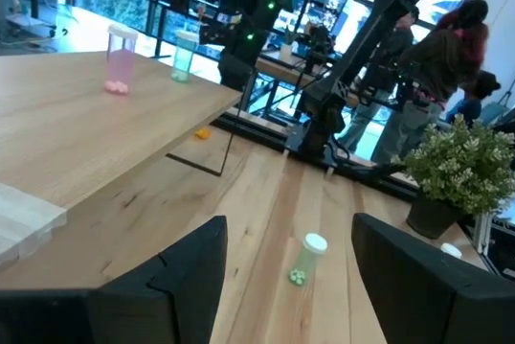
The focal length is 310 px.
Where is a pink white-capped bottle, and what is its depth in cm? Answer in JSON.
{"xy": [122, 35], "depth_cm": 27.7}
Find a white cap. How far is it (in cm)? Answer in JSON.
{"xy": [316, 243], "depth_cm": 34.8}
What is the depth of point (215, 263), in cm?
8.8
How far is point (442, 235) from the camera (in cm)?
62.1
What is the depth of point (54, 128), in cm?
21.5
